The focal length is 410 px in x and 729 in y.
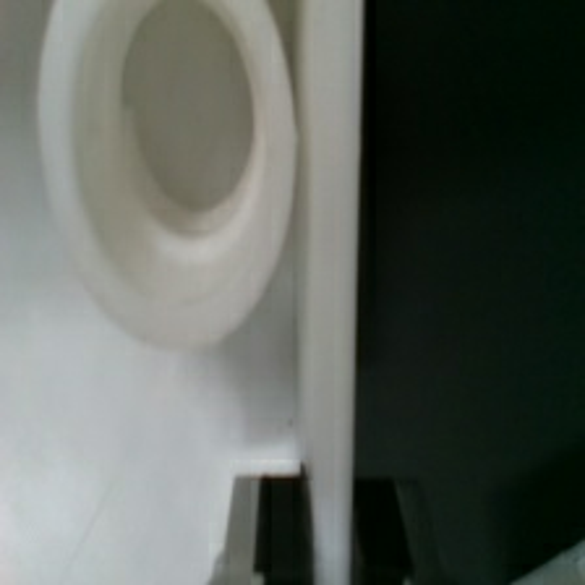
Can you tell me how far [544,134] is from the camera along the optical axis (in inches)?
3.71

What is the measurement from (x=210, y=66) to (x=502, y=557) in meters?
0.11

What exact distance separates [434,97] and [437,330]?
1.24 inches

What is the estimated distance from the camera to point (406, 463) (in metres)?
0.11

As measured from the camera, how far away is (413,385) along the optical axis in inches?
4.06

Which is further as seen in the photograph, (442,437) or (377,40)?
(442,437)

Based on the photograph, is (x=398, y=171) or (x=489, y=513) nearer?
(x=398, y=171)

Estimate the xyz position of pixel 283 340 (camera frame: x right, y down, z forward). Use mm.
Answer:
(-3, 8, 107)

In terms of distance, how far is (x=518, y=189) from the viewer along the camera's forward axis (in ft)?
0.32

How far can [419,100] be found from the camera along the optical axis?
0.09 m

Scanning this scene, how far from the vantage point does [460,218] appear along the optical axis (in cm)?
9.6

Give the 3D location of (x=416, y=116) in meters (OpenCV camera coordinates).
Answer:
(0.026, -0.021, 0.090)

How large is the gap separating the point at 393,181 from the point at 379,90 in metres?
0.01

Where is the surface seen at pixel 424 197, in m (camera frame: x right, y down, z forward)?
(0.029, -0.012, 0.094)

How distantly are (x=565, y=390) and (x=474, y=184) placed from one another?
0.144 ft

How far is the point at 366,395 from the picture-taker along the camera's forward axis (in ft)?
0.34

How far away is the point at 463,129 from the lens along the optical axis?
92 mm

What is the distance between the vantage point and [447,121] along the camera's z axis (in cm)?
9.1

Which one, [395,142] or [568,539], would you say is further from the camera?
[568,539]

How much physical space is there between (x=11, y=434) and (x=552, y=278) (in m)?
0.14

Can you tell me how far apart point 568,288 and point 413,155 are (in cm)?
4.6
